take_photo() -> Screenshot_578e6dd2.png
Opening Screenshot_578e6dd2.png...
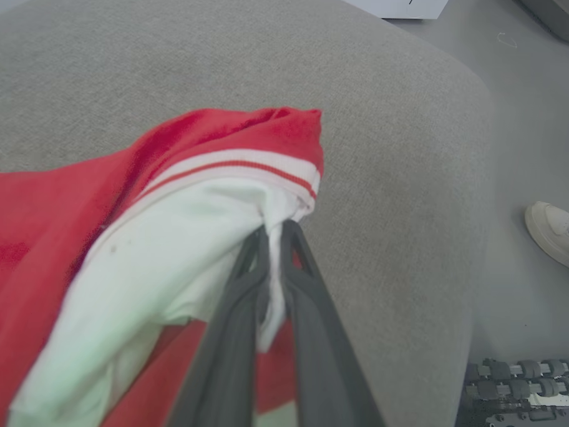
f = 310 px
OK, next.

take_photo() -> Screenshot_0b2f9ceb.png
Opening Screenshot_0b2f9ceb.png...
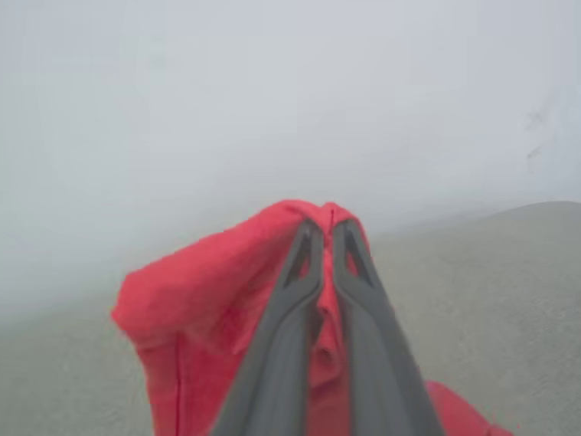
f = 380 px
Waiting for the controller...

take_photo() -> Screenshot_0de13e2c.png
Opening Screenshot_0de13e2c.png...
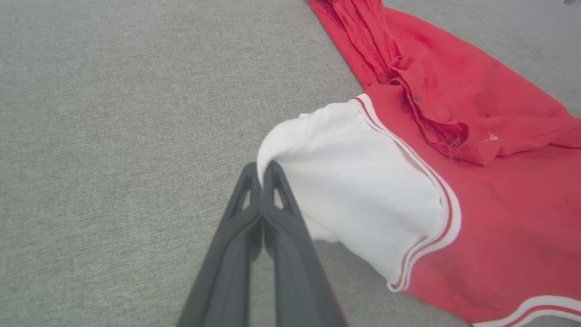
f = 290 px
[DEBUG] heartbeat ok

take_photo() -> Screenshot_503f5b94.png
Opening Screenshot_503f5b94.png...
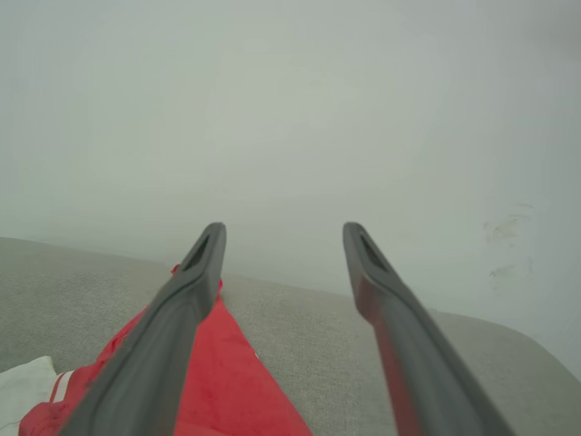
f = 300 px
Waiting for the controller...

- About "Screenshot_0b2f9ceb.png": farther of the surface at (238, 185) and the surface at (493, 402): the surface at (238, 185)
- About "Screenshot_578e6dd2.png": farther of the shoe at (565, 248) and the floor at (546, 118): the floor
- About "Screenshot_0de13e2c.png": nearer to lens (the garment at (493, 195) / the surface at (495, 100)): the garment at (493, 195)
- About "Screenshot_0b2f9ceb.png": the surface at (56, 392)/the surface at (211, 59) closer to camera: the surface at (56, 392)
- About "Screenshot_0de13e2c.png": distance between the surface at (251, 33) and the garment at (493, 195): 27.0 centimeters
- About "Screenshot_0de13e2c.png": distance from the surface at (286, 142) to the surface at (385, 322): 15.2 centimeters
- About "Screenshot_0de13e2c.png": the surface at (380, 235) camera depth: 15.1 centimeters
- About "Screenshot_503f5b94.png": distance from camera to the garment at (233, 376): 28.3 centimeters
